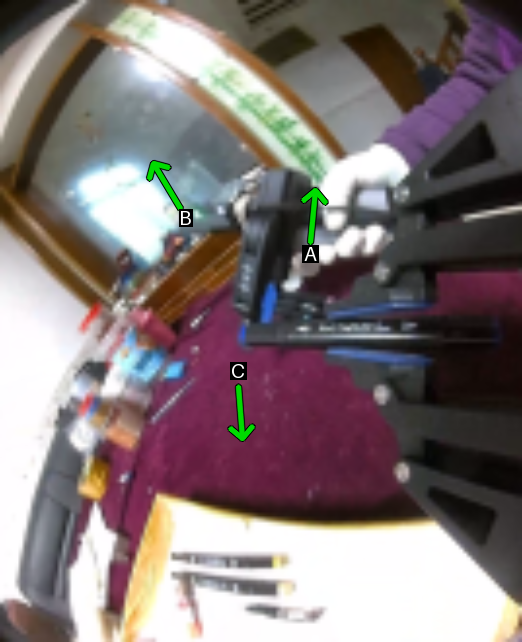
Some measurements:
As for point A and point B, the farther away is point B.
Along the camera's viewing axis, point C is 26 centimeters out.
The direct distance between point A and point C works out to 26 centimeters.
